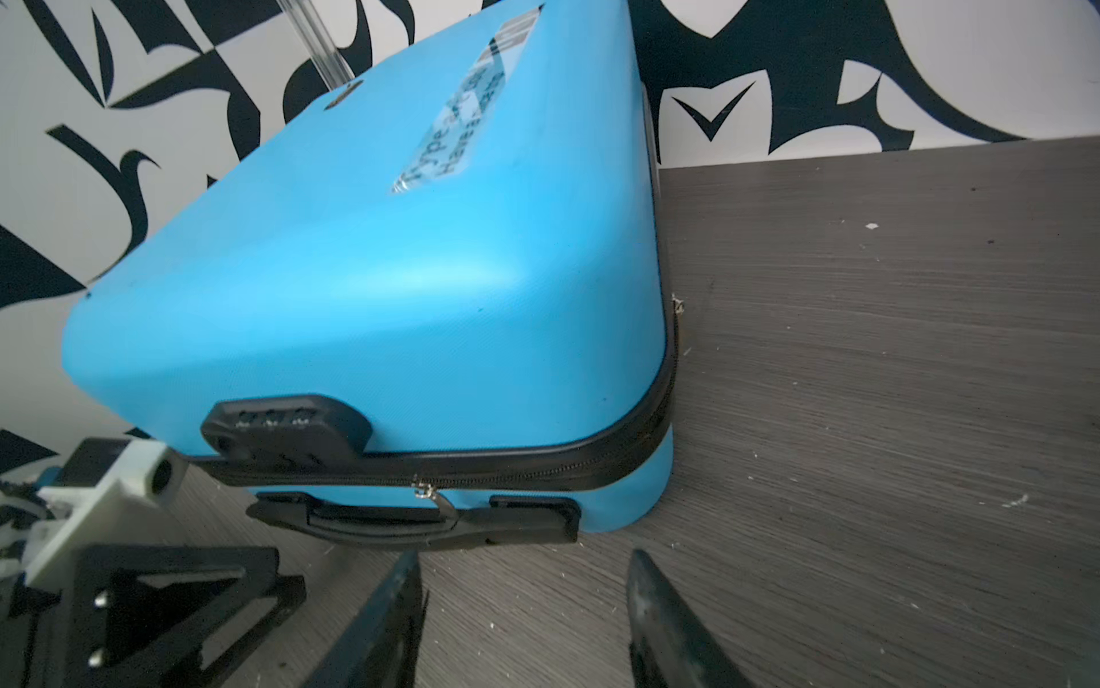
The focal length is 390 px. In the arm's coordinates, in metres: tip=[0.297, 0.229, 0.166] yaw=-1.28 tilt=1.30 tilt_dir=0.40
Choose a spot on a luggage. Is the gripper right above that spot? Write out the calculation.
Luggage: pixel (368, 286)
Where the gripper would land: (634, 673)
Gap right in the image ≈ -0.030 m
Gap up in the image ≈ 0.061 m
Image right, in the arm's axes = (cos(yaw), sin(yaw)) = (cos(-1.28), sin(-1.28)) = (0.287, -0.958)
Image up, in the arm's axes = (-sin(yaw), cos(yaw)) = (0.958, 0.287)
Move = gap right × image right + gap up × image up = -0.030 × (0.287, -0.958) + 0.061 × (0.958, 0.287) = (0.050, 0.046) m
Goal = tip + move = (0.297, 0.229) + (0.050, 0.046) = (0.347, 0.275) m
Length of the move = √(0.050² + 0.046²) = 0.068 m
Lined up (within 0.02 m)? 0.068 ≥ 0.02, so no
